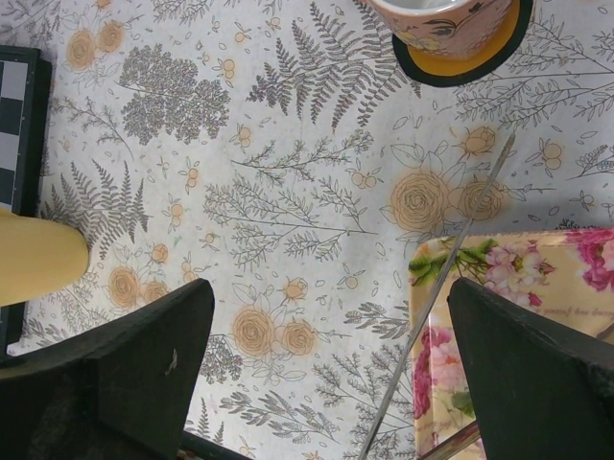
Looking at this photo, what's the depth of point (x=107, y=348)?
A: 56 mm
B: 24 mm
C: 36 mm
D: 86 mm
D
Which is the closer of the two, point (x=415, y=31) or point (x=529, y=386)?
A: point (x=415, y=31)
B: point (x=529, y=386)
B
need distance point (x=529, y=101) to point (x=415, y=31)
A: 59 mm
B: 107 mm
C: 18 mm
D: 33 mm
B
